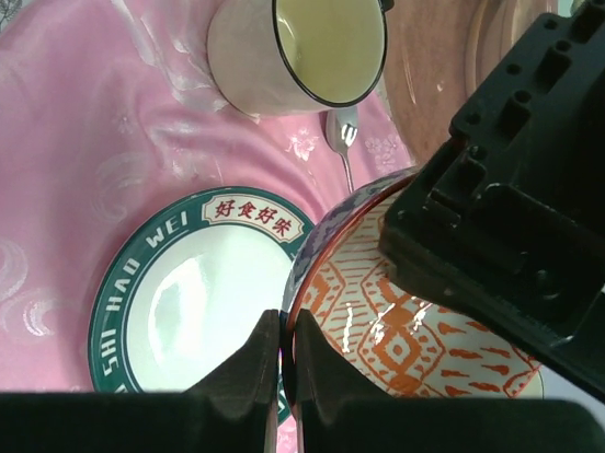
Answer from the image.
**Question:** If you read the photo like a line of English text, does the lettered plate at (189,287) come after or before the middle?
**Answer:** before

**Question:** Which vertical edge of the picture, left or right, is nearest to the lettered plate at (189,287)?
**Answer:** left

